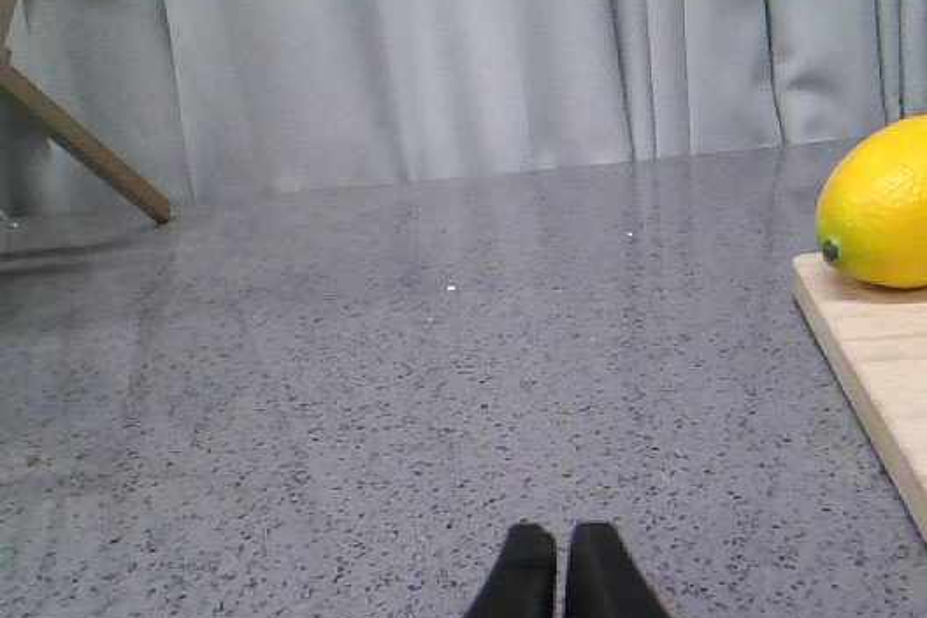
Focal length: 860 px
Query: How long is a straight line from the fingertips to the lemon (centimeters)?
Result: 27.1 cm
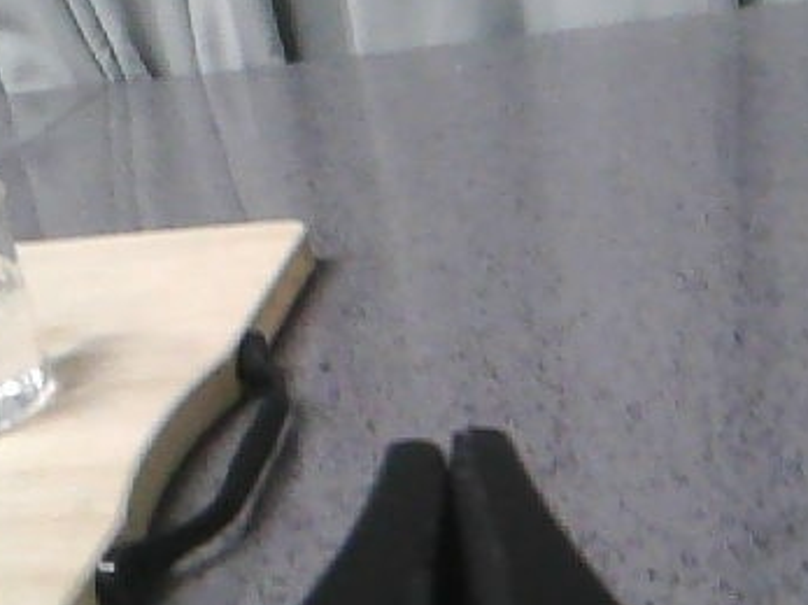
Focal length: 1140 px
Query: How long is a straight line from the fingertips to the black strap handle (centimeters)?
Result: 16.4 cm
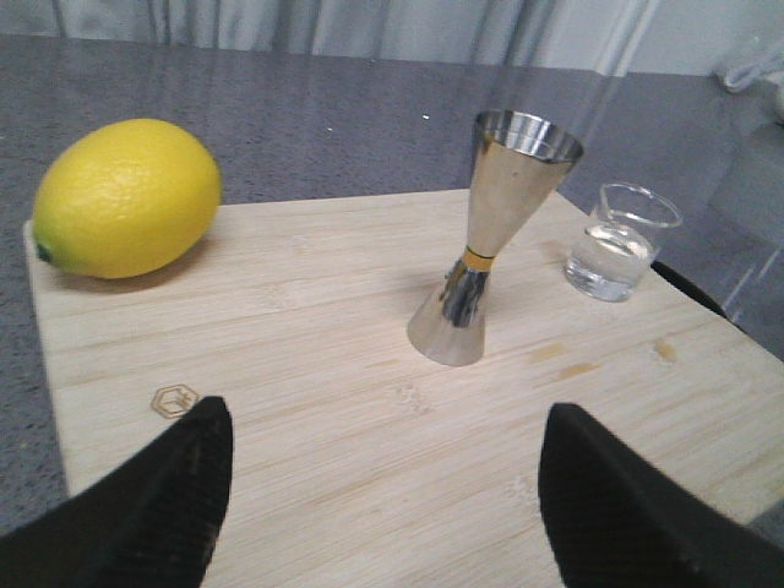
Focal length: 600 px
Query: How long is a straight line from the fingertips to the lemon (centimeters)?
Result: 19.2 cm
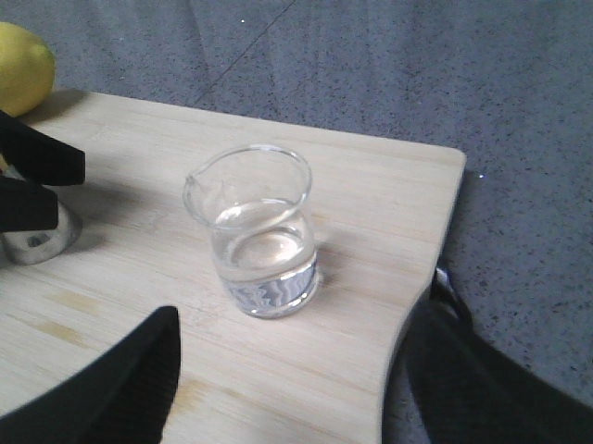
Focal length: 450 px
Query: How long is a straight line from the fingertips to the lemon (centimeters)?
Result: 30.9 cm
